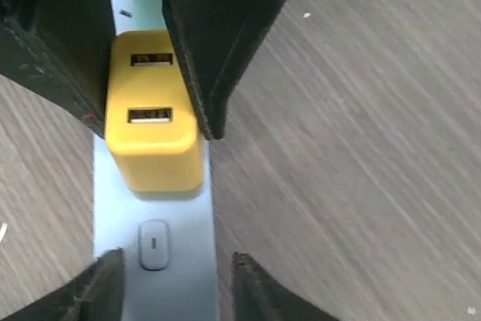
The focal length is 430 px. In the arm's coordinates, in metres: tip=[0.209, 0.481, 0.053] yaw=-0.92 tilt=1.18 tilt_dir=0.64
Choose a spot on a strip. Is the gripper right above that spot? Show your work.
Strip: pixel (160, 308)
Where the gripper would land: (175, 270)
Gap right in the picture: about -0.005 m
Gap up in the picture: about -0.013 m
Picture right, in the arm's axes = (cos(yaw), sin(yaw)) = (cos(-0.92), sin(-0.92)) = (0.606, -0.796)
Picture up, in the arm's axes = (-sin(yaw), cos(yaw)) = (0.796, 0.606)
Move = gap right * picture right + gap up * picture up = -0.005 * (0.606, -0.796) + (-0.013) * (0.796, 0.606) = (-0.013, -0.004) m
New position = tip + move = (0.209, 0.481) + (-0.013, -0.004) = (0.196, 0.477) m
Distance to move = sqrt((-0.013)^2 + (-0.004)^2) = 0.014 m
Lined up (within 0.02 m)? 0.014 < 0.02, so yes
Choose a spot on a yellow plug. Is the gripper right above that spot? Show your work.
Yellow plug: pixel (152, 125)
Where the gripper would land: (175, 270)
Gap right in the picture: about -0.008 m
Gap up in the picture: about 0.030 m
Picture right, in the arm's axes = (cos(yaw), sin(yaw)) = (cos(-0.92), sin(-0.92)) = (0.606, -0.796)
Picture up, in the arm's axes = (-sin(yaw), cos(yaw)) = (0.796, 0.606)
Move = gap right * picture right + gap up * picture up = -0.008 * (0.606, -0.796) + 0.030 * (0.796, 0.606) = (0.019, 0.025) m
New position = tip + move = (0.209, 0.481) + (0.019, 0.025) = (0.228, 0.506) m
Distance to move = sqrt(0.019^2 + 0.025^2) = 0.031 m
Lined up (within 0.02 m)? 0.031 >= 0.02, so no
